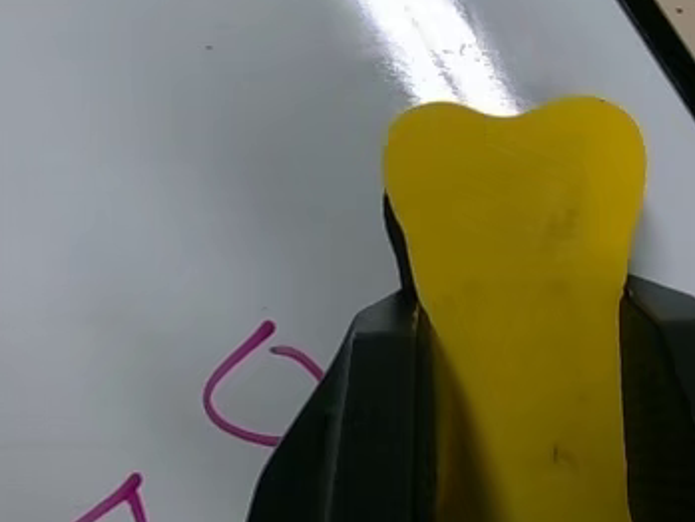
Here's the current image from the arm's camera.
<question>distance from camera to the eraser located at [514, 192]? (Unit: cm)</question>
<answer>9.2 cm.</answer>
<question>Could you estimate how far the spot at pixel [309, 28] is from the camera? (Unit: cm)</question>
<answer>12.8 cm.</answer>
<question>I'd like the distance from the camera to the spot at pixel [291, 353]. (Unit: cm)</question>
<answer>12.3 cm.</answer>
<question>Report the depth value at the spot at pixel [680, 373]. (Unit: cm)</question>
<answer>7.3 cm.</answer>
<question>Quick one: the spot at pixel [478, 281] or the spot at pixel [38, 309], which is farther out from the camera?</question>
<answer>The spot at pixel [38, 309].</answer>
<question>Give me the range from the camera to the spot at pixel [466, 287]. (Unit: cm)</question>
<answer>9.1 cm.</answer>
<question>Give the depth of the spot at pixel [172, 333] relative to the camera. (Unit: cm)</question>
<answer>12.7 cm.</answer>
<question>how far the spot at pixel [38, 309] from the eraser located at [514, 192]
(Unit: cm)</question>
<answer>8.2 cm.</answer>
